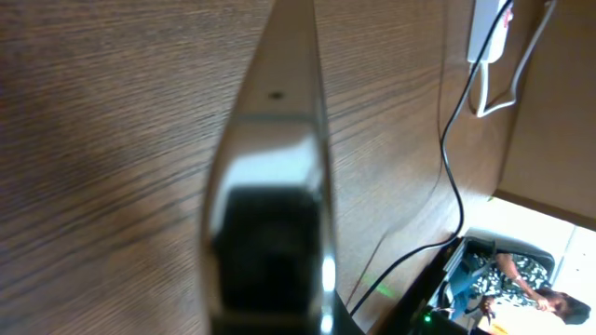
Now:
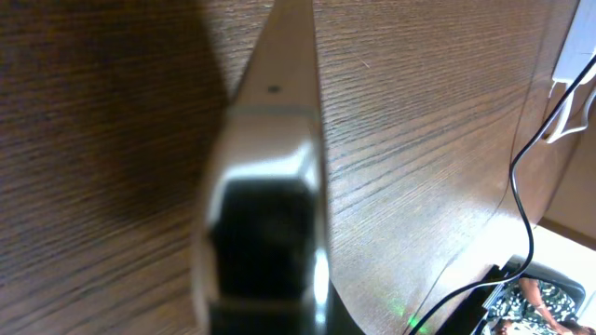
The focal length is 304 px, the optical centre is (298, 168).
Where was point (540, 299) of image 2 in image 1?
[516, 271]
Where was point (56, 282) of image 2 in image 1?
[48, 219]
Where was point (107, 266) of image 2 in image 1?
[85, 209]
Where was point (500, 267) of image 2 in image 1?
[457, 234]
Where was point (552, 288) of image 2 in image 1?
[525, 259]
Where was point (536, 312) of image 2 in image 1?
[514, 283]
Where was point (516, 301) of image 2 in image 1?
[494, 275]
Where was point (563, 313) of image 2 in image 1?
[537, 281]
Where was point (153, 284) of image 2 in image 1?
[123, 226]
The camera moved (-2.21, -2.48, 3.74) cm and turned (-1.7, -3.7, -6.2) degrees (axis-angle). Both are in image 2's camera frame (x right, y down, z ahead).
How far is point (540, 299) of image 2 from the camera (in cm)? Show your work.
Match in image 1: (516, 271)
Lens distortion: small
Without the rotation = (516, 271) rotated by (1.7, 3.7, 6.2) degrees = (532, 291)
Disparity in x = 532 - 540 = -8 px, too small to triangulate
Depth ~ 196.7 cm
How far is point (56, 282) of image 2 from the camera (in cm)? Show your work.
Match in image 1: (48, 219)
Lens distortion: small
Without the rotation = (48, 219) rotated by (1.7, 3.7, 6.2) degrees = (77, 183)
Disparity in y = 183 - 282 = -99 px
Pixels from centre = 183 - 168 = 15 px
Depth = (focal length * move down - pixels from centre * move ahead) / disparity = (304 * (-2.48) - 15 * 3.74) / (-99) = (-753.92 - 56.1) / (-99) = -810.02 / (-99) = 8.2 cm
